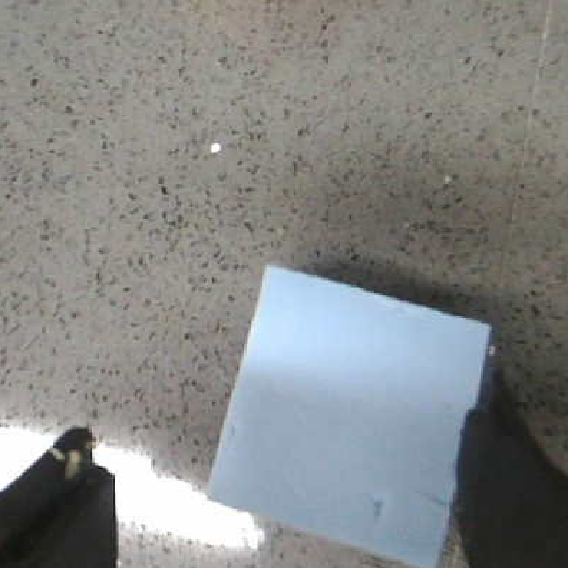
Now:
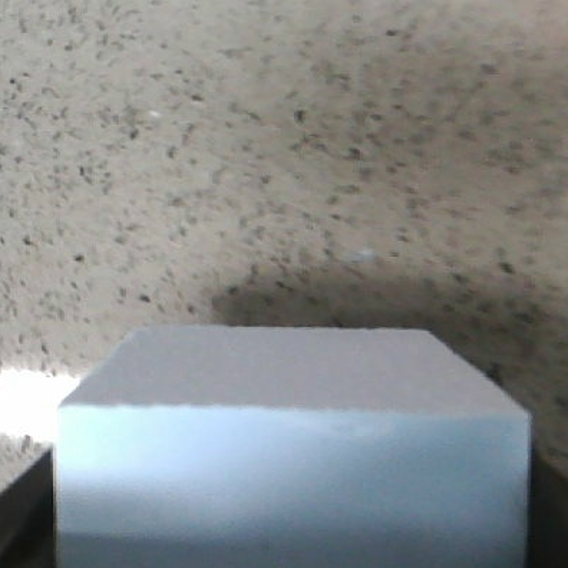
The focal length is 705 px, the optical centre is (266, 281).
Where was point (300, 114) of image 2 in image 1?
[31, 81]
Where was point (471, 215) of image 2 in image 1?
[142, 155]
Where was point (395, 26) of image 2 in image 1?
[100, 27]
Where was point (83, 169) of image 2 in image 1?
out of view
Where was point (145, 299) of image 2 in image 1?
out of view
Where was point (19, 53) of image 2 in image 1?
out of view
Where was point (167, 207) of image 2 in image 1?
out of view
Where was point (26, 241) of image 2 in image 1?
out of view
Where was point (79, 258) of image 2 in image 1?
out of view
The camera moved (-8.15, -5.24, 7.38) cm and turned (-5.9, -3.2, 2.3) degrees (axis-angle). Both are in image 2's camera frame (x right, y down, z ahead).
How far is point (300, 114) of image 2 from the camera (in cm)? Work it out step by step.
In image 1: (31, 81)
Lens distortion: small
With the camera's turn undone = (31, 81) rotated by (5.9, 3.2, -2.3) degrees = (57, 13)
Disparity in x = 57 - 300 = -243 px
Pixels from centre = 57 - 266 = -209 px
Depth = (focal length * move right - pixels from centre * move ahead) / disparity = (705 * (-8.15) - (-209) * 7.38) / (-243) = (-5745.75 - (-1542.42)) / (-243) = -4203.33 / (-243) = 17.3 cm
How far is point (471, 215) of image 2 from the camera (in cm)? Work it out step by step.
In image 1: (142, 155)
Lens distortion: small
With the camera's turn undone = (142, 155) rotated by (5.9, 3.2, -2.3) degrees = (173, 84)
Disparity in x = 173 - 471 = -298 px
Pixels from centre = 173 - 266 = -93 px
Depth = (focal length * move right - pixels from centre * move ahead) / disparity = (705 * (-8.15) - (-93) * 7.38) / (-298) = (-5745.75 - (-686.34)) / (-298) = -5059.41 / (-298) = 17.0 cm
